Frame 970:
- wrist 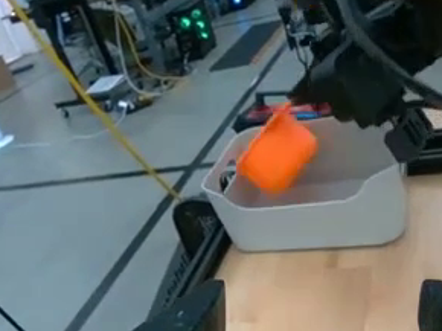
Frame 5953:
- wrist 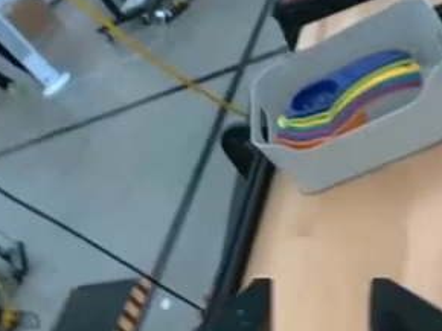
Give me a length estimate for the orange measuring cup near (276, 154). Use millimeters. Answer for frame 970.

Around 84mm long.

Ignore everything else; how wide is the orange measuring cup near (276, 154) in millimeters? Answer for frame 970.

59mm, roughly.

